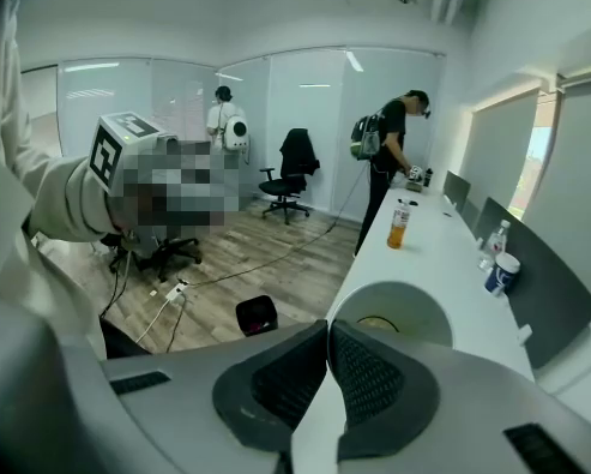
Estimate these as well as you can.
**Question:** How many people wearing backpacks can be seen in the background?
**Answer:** There are two people wearing backpacks in the background.

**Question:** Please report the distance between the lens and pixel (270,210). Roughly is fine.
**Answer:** About 2.7m.

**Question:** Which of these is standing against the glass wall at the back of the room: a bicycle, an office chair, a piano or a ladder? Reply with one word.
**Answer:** Chair

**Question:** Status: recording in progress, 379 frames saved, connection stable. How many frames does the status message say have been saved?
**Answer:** 379 frames

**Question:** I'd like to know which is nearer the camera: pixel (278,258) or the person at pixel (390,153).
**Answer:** The person at pixel (390,153).

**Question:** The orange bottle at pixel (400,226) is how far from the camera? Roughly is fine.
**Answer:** About 0.6m.

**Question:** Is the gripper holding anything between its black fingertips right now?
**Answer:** No, the black fingertips look closed with nothing held between them.

